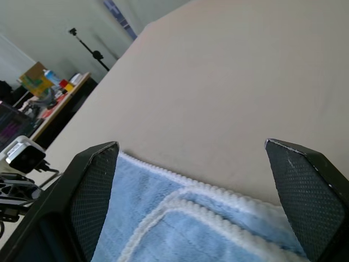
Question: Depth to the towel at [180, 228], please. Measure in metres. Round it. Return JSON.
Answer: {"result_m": 0.16}

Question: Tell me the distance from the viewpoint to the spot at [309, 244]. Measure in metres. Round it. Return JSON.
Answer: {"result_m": 0.07}

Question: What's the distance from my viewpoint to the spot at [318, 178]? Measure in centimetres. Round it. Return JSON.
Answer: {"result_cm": 7}

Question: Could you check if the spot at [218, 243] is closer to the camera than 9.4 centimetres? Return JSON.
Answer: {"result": false}

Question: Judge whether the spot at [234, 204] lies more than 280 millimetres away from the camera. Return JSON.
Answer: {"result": false}

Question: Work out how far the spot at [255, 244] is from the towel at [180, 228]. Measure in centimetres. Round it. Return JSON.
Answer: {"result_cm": 6}

